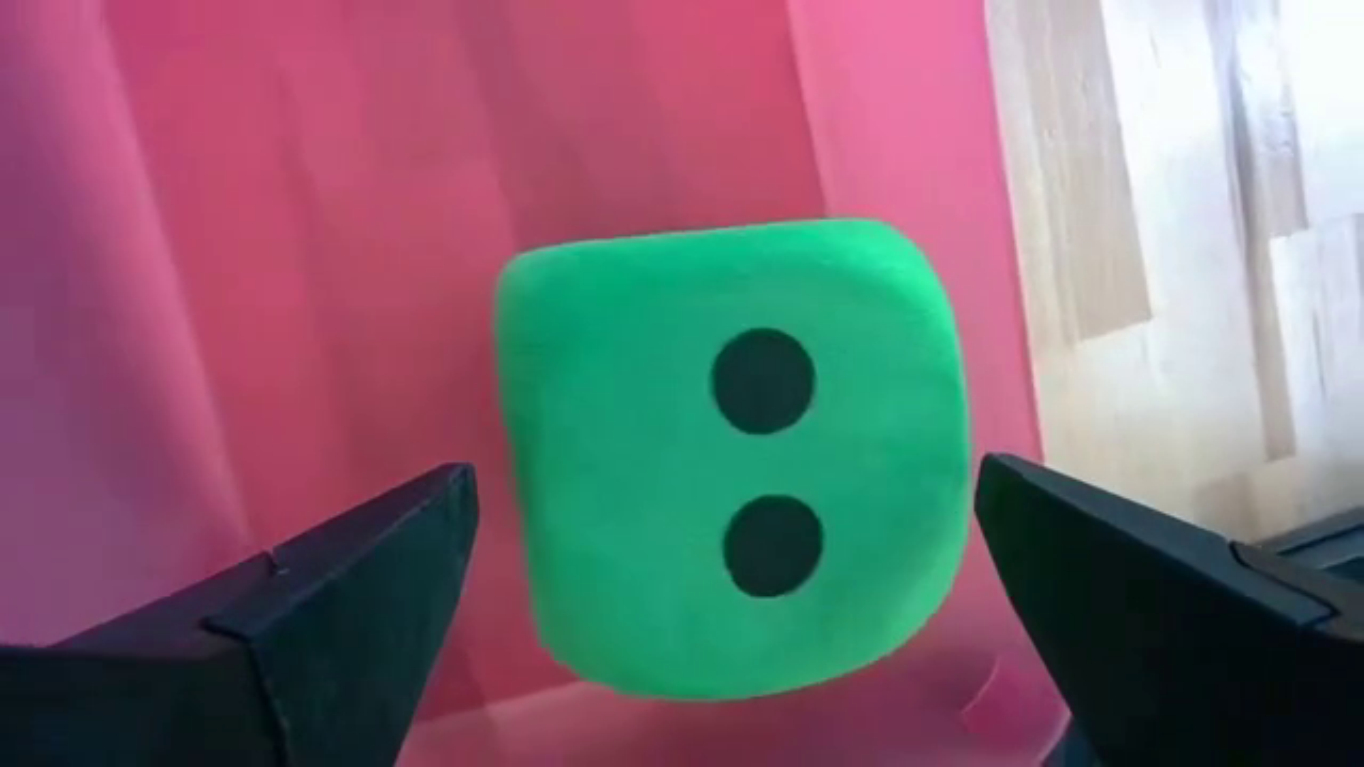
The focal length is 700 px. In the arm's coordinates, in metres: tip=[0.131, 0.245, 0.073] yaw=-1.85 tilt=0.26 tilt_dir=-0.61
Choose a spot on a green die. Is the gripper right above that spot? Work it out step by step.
Green die: pixel (732, 358)
Going straight down, the gripper lands at: (744, 497)
Error right in the picture ≈ -0.002 m
Error up in the picture ≈ 0.022 m
Picture right, in the arm's axes = (cos(yaw), sin(yaw)) = (cos(-1.85), sin(-1.85)) = (-0.276, -0.961)
Picture up, in the arm's axes = (-sin(yaw), cos(yaw)) = (0.961, -0.276)
Move = error right · picture right + error up · picture up = -0.002 · (-0.276, -0.961) + 0.022 · (0.961, -0.276) = (0.022, -0.004) m
Goal = tip + move = (0.131, 0.245) + (0.022, -0.004) = (0.153, 0.241) m
Length of the move = √(0.022² + (-0.004)²) = 0.022 m
Lined up (within 0.02 m)? 0.022 ≥ 0.02, so no
